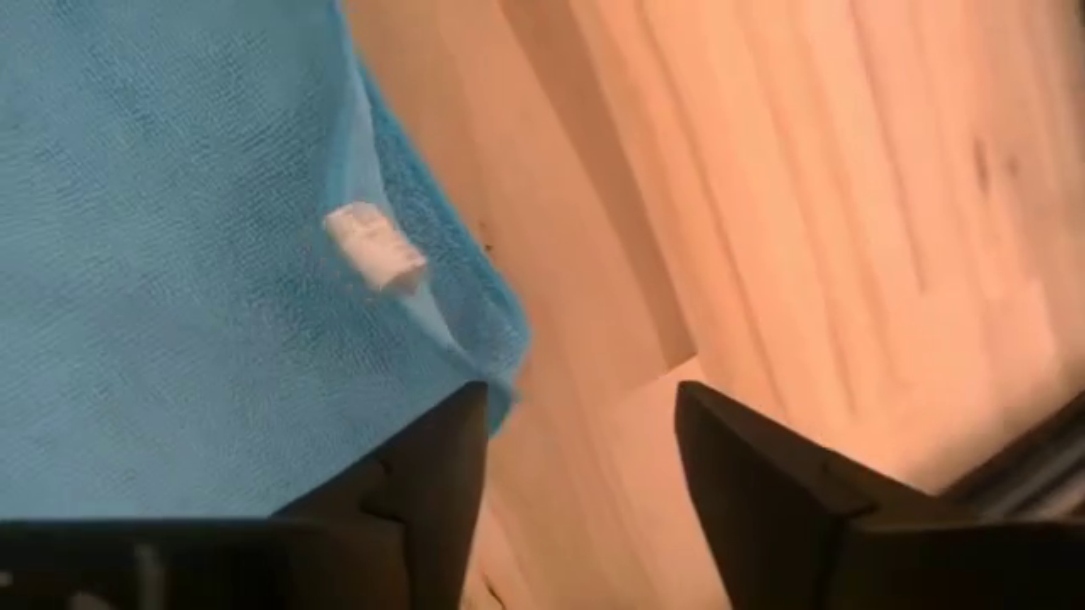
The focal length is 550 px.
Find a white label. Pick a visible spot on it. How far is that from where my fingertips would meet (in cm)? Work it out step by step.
Where the fingertips would meet: at (593, 402), depth: about 10.9 cm
White label: at (375, 246), depth: about 15.8 cm
Ahead = object depth - fingertip depth = 15.8 - 10.9 = 4.9 cm
Right of the fingertips: about -5.7 cm
Down from the fingertips: about -3.6 cm
Distance = sqrt(ahead^2 + right^2 + down^2) = sqrt(4.9^2 + (-5.7)^2 + (-3.6)^2) = 8.3 cm
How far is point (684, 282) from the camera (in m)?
0.213
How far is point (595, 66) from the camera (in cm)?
19.6
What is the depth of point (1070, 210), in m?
0.280
